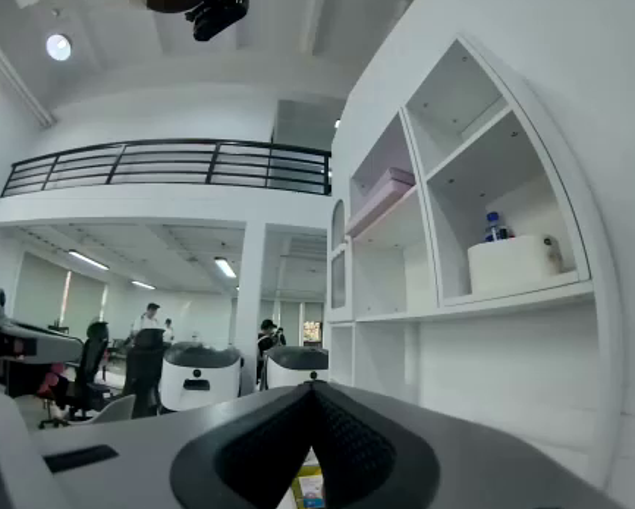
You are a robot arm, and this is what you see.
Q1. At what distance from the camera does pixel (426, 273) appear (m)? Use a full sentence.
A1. The camera is separated from pixel (426, 273) by 0.80 metres.

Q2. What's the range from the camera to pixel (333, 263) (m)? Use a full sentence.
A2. The camera sees pixel (333, 263) at a depth of 1.06 metres.

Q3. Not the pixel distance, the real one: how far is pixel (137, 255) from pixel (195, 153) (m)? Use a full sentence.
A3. The 3D distance between pixel (137, 255) and pixel (195, 153) comes to 2.47 metres.

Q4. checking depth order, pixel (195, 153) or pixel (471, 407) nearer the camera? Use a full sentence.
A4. Looking at pixel (195, 153) and pixel (471, 407), the camera sits closer to pixel (471, 407).

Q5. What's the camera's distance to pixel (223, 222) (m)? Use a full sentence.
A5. From where the picture was taken, pixel (223, 222) is about 2.37 metres away.

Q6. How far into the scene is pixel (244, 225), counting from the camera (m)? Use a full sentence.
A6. In this image, the depth of pixel (244, 225) is roughly 2.43 metres.

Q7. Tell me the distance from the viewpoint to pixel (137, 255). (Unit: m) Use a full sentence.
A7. Pixel (137, 255) is at a depth of 3.58 metres.

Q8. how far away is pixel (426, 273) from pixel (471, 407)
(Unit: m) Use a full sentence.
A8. The 3D distance between pixel (471, 407) and pixel (426, 273) comes to 0.49 metres.

